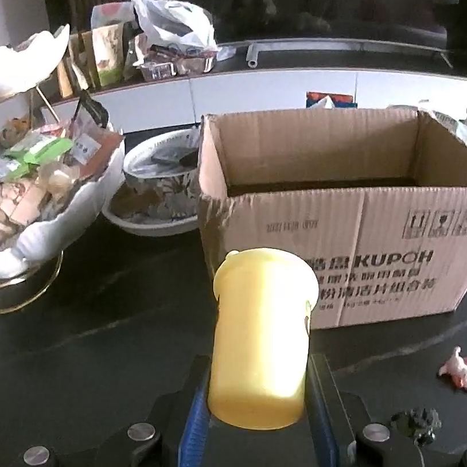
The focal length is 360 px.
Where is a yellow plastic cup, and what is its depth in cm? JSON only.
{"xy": [264, 291], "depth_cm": 11.9}
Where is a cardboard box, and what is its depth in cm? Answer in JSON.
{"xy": [392, 210], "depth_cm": 22.0}
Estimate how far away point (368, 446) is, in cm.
7.1
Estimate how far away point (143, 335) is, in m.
0.326
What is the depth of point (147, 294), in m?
0.364
